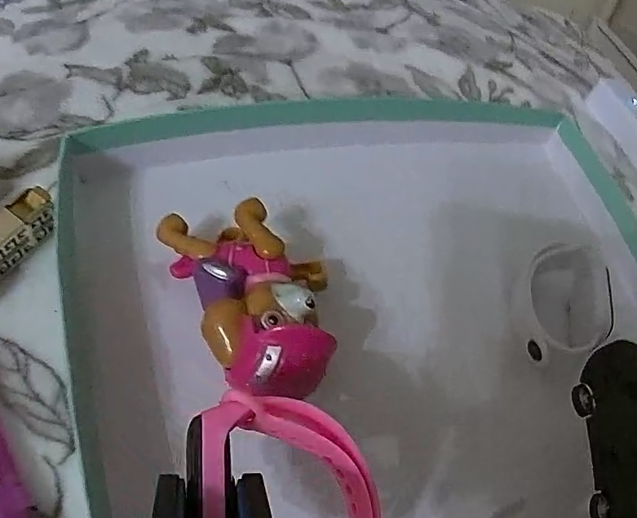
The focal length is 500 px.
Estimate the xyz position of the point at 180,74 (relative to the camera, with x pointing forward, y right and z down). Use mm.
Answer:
(275, -75, -111)

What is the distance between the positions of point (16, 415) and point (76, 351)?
0.039 meters

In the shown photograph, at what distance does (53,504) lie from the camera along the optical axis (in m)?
0.141

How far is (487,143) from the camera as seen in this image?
11.58 inches

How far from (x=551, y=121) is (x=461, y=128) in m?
0.073

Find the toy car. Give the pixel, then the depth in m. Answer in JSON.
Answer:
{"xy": [620, 443], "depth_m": 0.152}

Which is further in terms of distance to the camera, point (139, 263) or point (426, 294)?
point (426, 294)

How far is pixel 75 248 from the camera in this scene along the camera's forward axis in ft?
0.589

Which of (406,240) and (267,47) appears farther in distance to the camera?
(267,47)

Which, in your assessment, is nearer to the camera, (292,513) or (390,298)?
(292,513)

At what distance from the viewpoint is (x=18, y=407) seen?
157 mm

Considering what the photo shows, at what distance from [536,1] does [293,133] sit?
50.5 centimetres

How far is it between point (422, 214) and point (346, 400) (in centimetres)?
10.6

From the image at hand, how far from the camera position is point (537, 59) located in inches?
15.76

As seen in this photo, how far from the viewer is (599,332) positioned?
0.199m

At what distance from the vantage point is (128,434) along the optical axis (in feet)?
0.521

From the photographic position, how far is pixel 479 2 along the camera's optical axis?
0.446 m

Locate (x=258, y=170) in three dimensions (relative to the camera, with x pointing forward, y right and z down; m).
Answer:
(0.239, -0.027, -0.043)

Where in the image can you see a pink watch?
(286, 453)
